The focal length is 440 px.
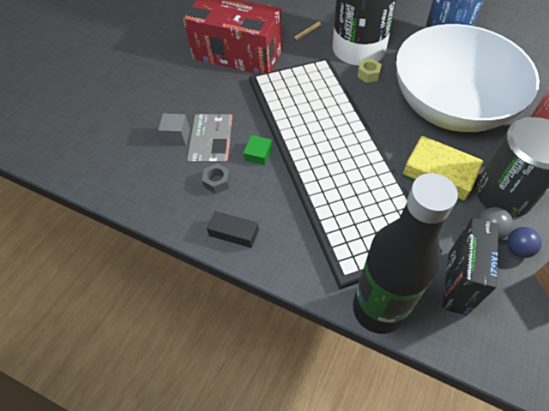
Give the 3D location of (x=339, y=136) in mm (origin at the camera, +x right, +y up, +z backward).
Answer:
(89, 94, -593)

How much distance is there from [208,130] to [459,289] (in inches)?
15.49

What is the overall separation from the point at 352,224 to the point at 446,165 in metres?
0.15

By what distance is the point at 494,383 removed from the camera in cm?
43.1

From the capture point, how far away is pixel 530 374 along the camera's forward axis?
43.3 cm

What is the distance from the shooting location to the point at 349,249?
50.4 centimetres

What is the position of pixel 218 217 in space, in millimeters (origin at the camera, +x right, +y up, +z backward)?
(-66, -15, -527)

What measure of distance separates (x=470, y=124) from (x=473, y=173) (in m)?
0.06

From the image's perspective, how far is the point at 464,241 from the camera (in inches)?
17.61

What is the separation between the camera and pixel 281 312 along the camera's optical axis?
4.035 ft

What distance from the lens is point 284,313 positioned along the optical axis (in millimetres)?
1227

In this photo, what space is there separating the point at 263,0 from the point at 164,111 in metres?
0.30

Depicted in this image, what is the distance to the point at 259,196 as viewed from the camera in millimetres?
565

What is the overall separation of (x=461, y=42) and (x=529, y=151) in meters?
0.27

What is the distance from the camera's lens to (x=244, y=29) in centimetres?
63.0

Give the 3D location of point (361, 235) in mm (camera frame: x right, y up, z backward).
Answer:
(103, -36, -510)

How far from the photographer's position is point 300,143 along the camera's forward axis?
23.25 inches
